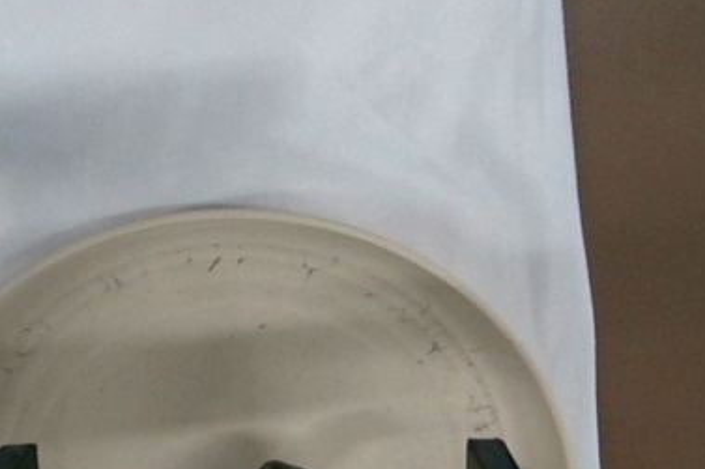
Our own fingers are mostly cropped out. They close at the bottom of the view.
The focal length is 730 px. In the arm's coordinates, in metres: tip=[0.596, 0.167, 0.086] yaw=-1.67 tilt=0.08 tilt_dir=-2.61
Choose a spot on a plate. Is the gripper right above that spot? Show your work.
Plate: pixel (178, 352)
Going straight down, the gripper lands at: (256, 324)
Offset right in the image ≈ -0.027 m
Offset up in the image ≈ -0.010 m
Image right, in the arm's axes = (cos(yaw), sin(yaw)) = (cos(-1.67), sin(-1.67)) = (-0.099, -0.995)
Image up, in the arm's axes = (-sin(yaw), cos(yaw)) = (0.995, -0.099)
Move = offset right × image right + offset up × image up = -0.027 × (-0.099, -0.995) + (-0.010) × (0.995, -0.099) = (-0.007, 0.028) m
Goal = tip + move = (0.596, 0.167) + (-0.007, 0.028) = (0.589, 0.195) m
Length of the move = √((-0.007)² + 0.028²) = 0.029 m
Lined up (within 0.02 m)? 0.029 ≥ 0.02, so no
